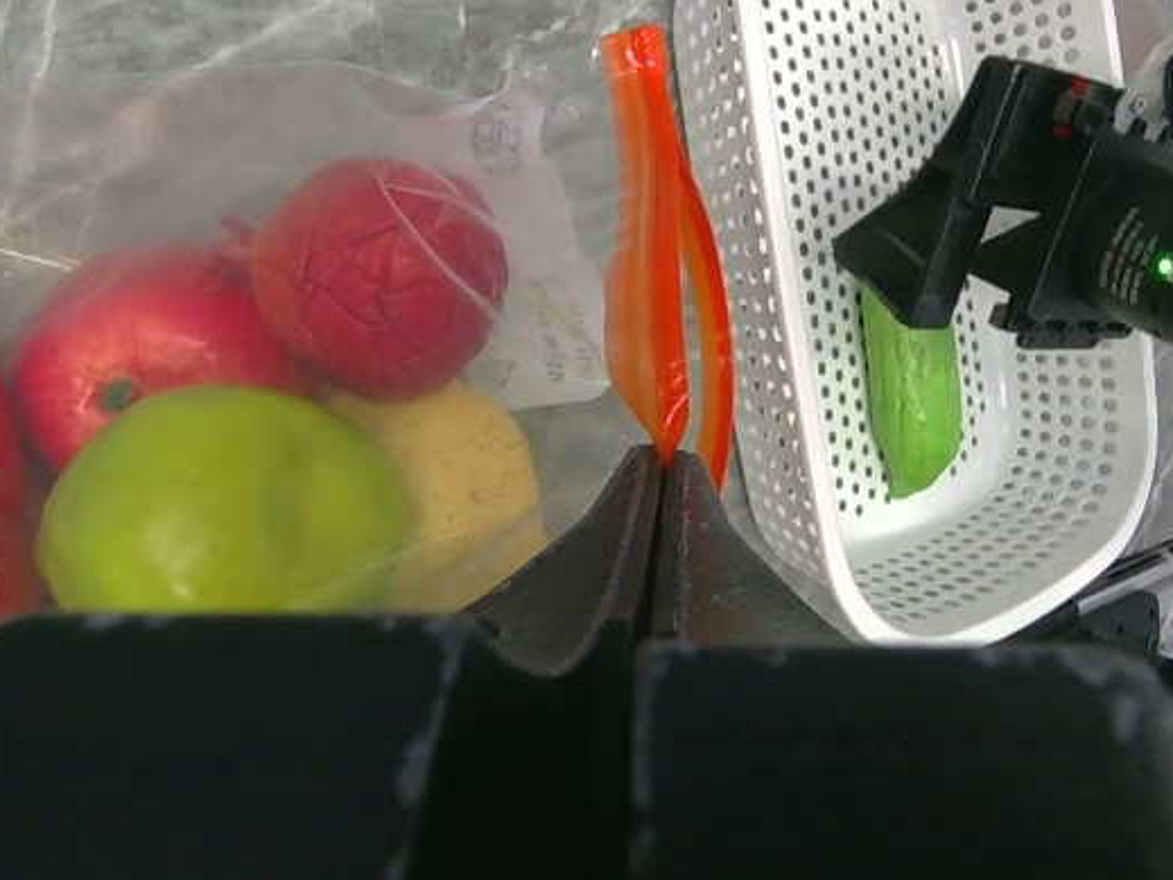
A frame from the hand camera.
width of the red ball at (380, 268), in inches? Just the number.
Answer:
3.3
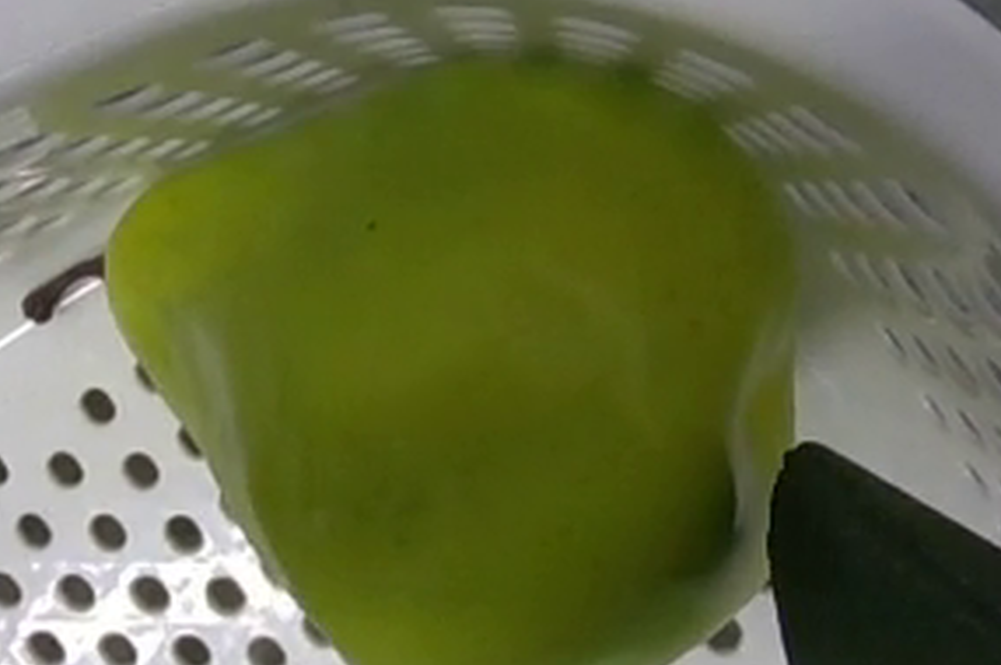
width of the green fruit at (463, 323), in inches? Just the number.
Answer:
2.6
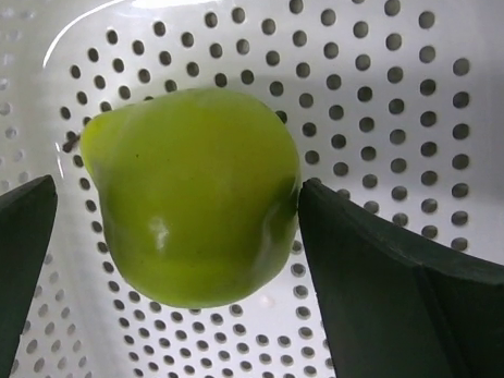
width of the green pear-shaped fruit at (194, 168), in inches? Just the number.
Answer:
2.6
